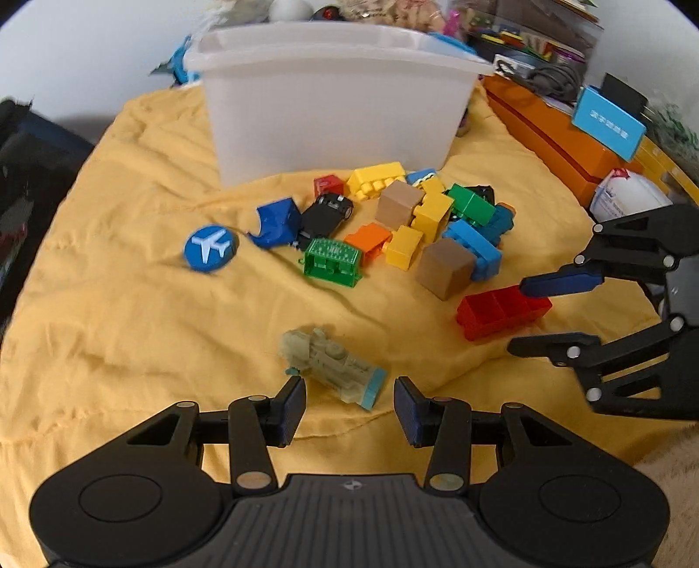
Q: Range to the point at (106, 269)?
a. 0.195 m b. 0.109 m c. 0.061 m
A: a
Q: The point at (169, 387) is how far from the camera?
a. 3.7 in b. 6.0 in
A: b
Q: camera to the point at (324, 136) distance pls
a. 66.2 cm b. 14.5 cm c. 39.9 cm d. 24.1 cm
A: d
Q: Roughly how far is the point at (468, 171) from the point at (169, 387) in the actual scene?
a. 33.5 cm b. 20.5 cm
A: a
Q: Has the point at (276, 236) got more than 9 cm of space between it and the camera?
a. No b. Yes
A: b
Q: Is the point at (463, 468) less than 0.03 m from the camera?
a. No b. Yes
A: a
